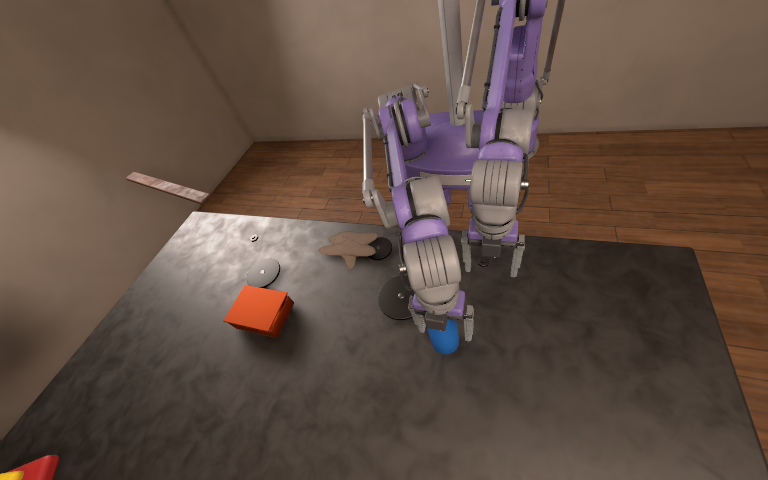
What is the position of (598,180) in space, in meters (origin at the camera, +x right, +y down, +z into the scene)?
(1.312, -0.364, 1.916)

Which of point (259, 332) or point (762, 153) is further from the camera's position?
point (762, 153)

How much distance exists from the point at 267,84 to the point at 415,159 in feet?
6.963

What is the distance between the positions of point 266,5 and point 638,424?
279.4 centimetres

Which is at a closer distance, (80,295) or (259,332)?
(259,332)

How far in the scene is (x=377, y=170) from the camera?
246.5 centimetres

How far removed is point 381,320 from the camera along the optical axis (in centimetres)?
87.4

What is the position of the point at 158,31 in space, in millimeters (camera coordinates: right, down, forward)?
(-1635, -1512, 2273)

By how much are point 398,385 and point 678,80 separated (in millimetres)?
2369

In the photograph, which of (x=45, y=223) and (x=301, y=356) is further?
(x=45, y=223)

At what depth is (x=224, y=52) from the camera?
2.502m

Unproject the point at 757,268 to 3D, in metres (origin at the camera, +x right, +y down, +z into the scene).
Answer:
(1.679, 0.128, 1.409)

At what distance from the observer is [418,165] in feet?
3.609

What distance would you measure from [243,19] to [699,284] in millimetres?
2866

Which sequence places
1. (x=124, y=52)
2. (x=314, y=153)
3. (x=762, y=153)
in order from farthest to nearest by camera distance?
(x=314, y=153) → (x=124, y=52) → (x=762, y=153)

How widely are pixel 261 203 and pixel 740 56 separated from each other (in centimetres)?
309.4

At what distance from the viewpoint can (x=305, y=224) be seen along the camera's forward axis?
46.82 inches

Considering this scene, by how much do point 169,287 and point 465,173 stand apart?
1.130m

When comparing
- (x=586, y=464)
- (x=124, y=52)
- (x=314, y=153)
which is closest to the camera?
(x=586, y=464)

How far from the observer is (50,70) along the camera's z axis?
5.776 feet

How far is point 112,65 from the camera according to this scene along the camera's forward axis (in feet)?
6.660

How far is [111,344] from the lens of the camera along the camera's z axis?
1.038m

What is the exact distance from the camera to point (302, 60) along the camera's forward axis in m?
2.372
